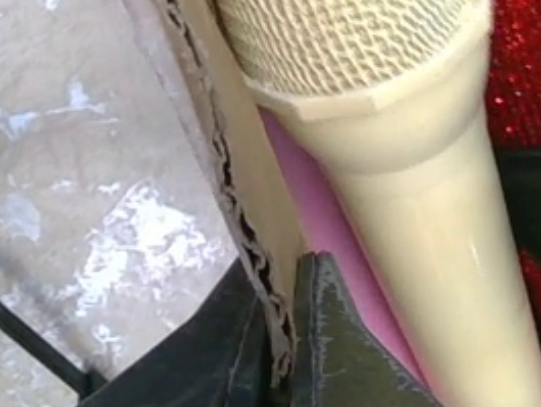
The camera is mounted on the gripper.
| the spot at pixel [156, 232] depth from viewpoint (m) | 0.33 |
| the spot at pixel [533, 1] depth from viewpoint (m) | 0.19 |
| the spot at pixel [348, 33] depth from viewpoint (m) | 0.14 |
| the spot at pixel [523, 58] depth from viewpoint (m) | 0.19 |
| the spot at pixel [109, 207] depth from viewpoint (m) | 0.33 |
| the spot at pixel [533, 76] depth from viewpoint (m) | 0.20 |
